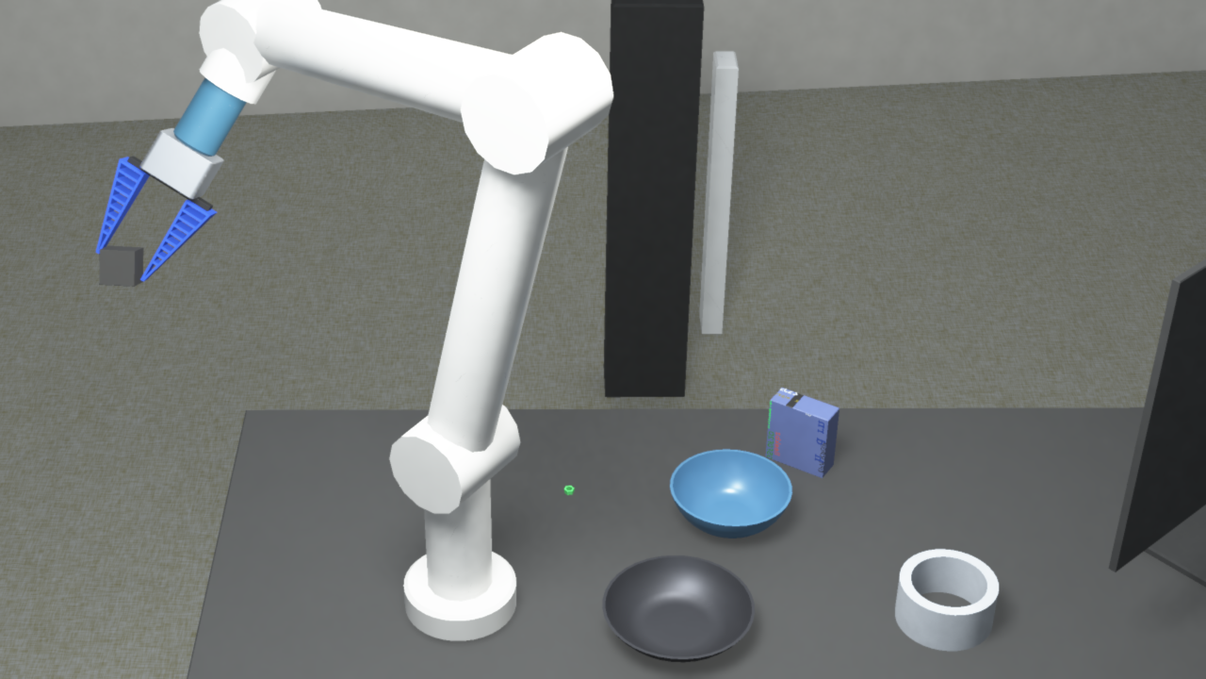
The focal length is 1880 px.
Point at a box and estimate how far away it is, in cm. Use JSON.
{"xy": [802, 432], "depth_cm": 206.9}
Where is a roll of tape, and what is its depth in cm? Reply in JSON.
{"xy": [941, 619], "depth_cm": 184.0}
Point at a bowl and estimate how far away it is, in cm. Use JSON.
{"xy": [678, 607], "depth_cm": 190.1}
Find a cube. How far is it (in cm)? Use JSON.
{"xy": [121, 266], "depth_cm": 194.3}
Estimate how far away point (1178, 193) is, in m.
4.21
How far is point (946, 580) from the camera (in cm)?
192.4
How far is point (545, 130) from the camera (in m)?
1.47
